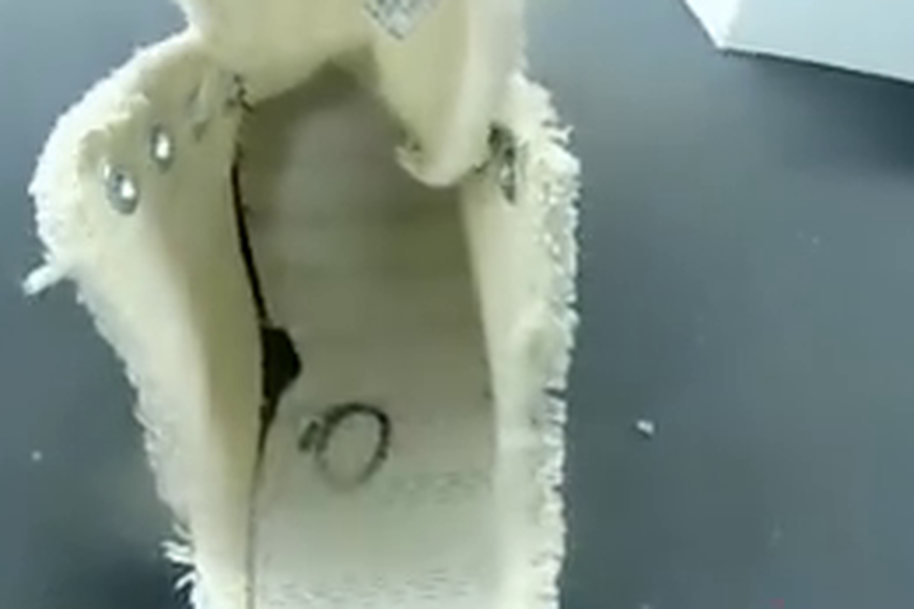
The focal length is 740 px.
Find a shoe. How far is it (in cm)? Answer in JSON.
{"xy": [355, 344], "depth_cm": 20.5}
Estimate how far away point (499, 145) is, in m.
0.132
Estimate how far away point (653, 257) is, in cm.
24.5
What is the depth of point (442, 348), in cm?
20.7
